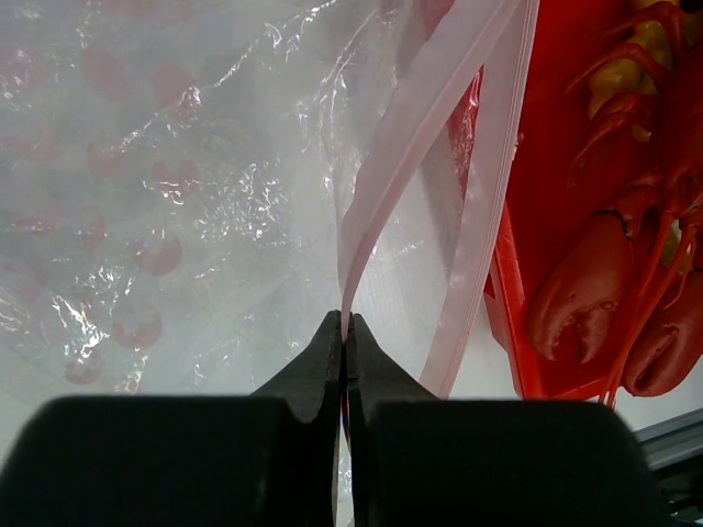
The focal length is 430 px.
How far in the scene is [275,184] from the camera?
0.904 ft

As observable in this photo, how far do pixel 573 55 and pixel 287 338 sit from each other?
0.875 feet

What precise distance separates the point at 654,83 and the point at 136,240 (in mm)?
331

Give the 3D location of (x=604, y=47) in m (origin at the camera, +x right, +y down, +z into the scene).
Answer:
(0.158, -0.138, 0.265)

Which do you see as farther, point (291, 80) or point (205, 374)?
point (205, 374)

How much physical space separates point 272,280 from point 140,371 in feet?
0.367

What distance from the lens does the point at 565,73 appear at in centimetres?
27.4

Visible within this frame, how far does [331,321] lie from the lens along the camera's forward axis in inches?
5.30

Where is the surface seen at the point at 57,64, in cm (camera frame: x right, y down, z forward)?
(-16.5, -11.4, 23.7)

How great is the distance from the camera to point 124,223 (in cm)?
26.6

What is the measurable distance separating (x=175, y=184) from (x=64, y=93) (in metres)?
0.076

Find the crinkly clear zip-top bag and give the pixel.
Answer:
(165, 165)

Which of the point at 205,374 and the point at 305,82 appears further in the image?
the point at 205,374

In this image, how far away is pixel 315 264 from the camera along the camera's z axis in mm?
294

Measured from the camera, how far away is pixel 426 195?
29.4 centimetres

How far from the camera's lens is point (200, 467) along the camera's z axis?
1.22 inches

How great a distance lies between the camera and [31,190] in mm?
252
